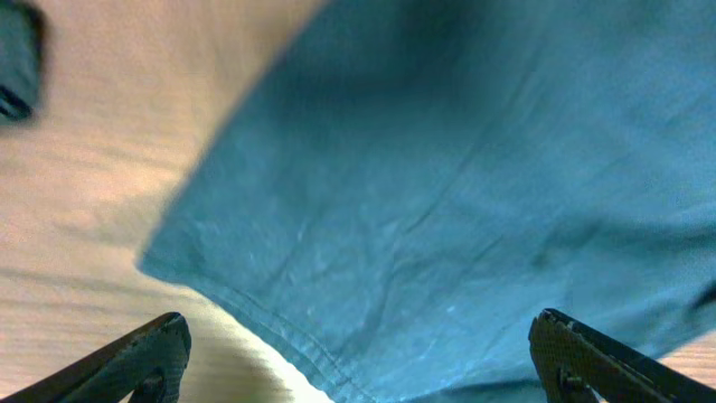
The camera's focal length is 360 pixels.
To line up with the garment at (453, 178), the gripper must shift right.
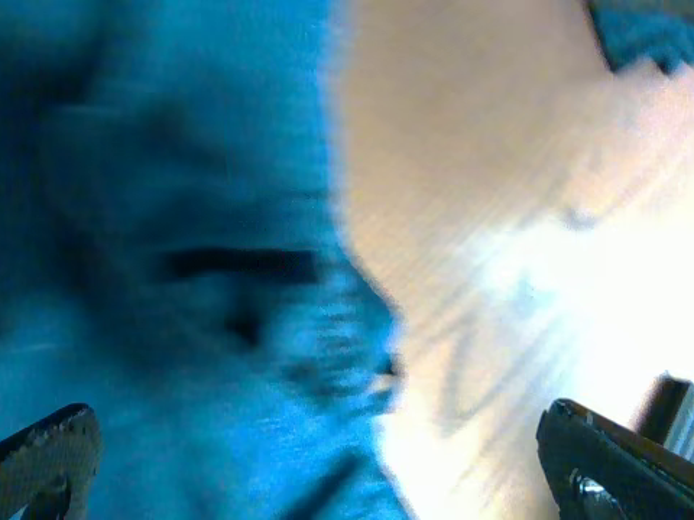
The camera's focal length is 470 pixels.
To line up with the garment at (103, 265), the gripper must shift left.
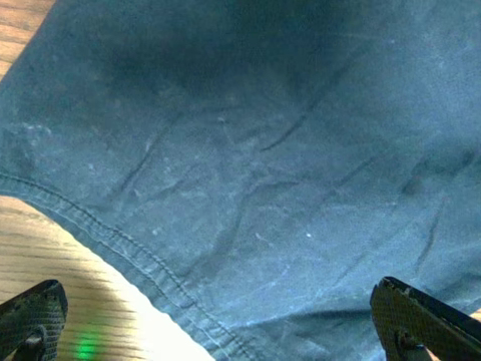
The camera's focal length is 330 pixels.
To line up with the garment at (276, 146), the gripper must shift right.
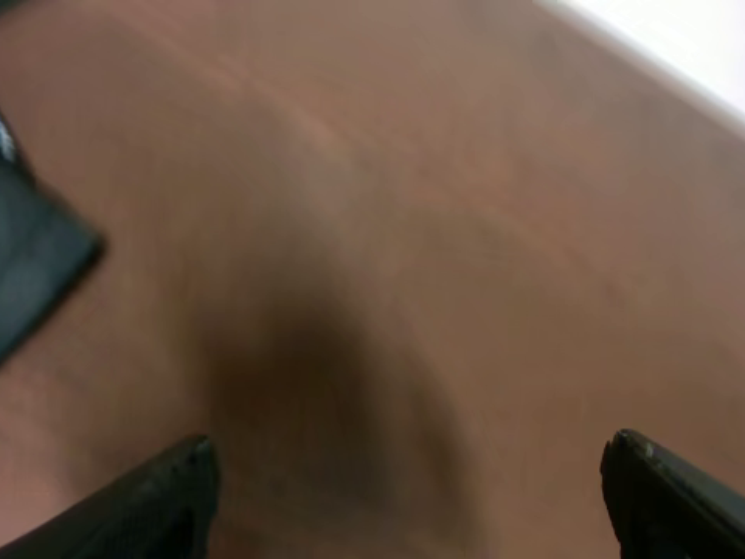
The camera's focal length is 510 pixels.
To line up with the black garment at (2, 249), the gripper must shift left.
